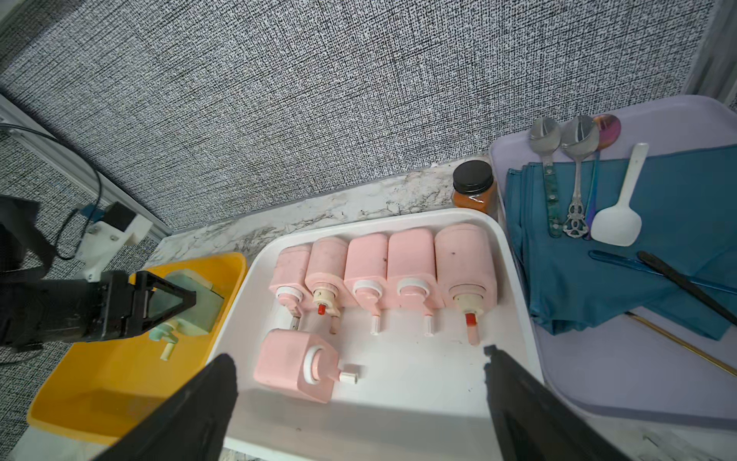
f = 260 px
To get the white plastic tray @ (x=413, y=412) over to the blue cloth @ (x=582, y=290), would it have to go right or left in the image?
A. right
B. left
A. right
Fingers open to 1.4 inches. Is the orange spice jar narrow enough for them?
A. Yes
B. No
B. No
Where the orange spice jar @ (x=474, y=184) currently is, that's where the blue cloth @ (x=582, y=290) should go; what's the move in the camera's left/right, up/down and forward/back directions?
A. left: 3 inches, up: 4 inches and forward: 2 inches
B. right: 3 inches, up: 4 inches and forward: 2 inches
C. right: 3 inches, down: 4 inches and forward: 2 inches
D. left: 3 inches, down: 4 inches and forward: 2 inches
A. left: 3 inches, up: 4 inches and forward: 2 inches
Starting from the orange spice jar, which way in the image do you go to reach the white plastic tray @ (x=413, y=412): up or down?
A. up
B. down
B. down
